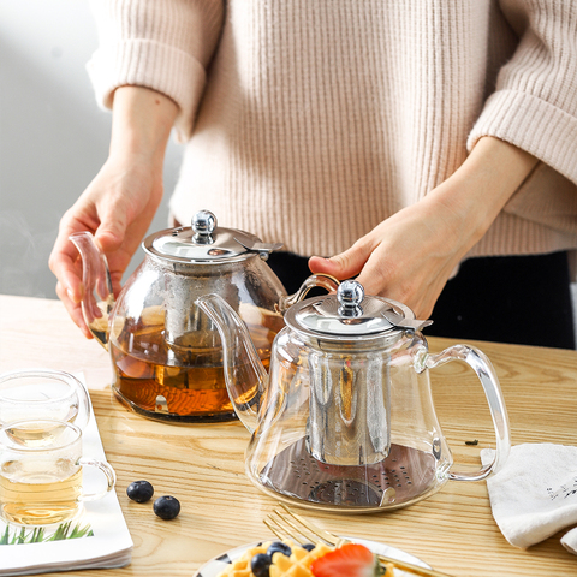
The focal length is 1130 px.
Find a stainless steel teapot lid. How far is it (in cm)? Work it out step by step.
Pixel: (351, 315)
Endpoints: (285, 314), (432, 321)
Span in pixels = √((432 − 285)² + (321 − 314)²) = 147 px
Physical span ≈ 9.9 cm
Distance from the camera = focal length × physical span / span in pixels = 1130 × 9.9 / 147 = 76.1 cm
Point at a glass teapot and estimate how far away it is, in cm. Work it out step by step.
Pixel: (346, 404)
Endpoints: (197, 301), (503, 462)
Span in pixels = √((503 − 197)² + (462 − 301)²) = 346 px
Physical span ≈ 23.8 cm
Distance from the camera = focal length × physical span / span in pixels = 1130 × 23.8 / 346 = 77.7 cm
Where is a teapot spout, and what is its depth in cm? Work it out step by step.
Pixel: (238, 360)
Endpoints: (216, 295), (255, 428)
Span in pixels = √((255 − 216)² + (428 − 295)²) = 139 px
Physical span ≈ 10.4 cm
Distance from the camera = focal length × physical span / span in pixels = 1130 × 10.4 / 139 = 84.5 cm
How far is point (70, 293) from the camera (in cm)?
98.5
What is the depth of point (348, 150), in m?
1.169
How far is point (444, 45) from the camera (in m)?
1.067
